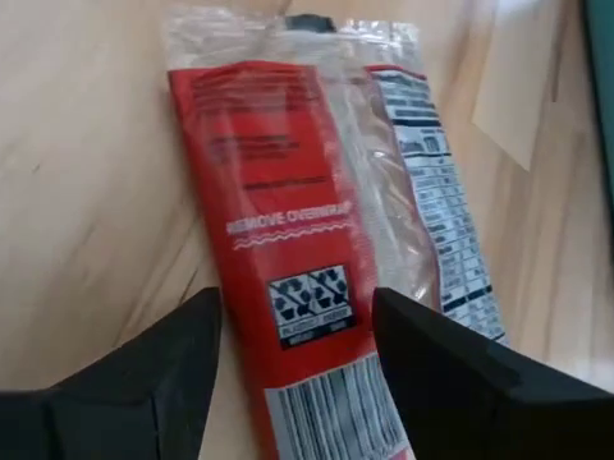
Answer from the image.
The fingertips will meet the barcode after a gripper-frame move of 0.8 cm right, 2.4 cm down and 1.5 cm back.
